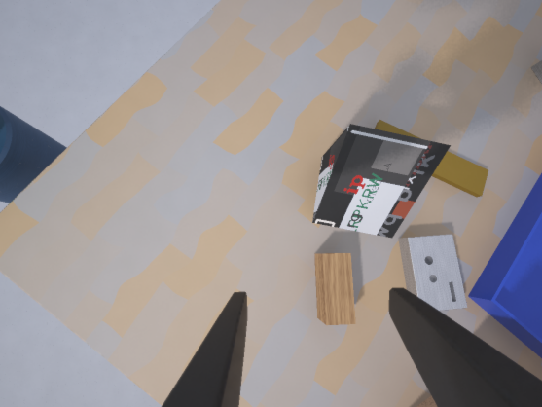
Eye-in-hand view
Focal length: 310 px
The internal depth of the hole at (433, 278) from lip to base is 0.006 metres.
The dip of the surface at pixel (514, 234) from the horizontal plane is 90°.
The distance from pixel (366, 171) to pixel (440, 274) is 0.129 metres.
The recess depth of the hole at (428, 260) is 0.009 metres.
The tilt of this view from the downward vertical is 11°.
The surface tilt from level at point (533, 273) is 0°.
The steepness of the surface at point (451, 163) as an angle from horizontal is 0°.
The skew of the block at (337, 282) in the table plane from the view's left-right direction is 89°.
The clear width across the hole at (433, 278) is 0.008 metres.
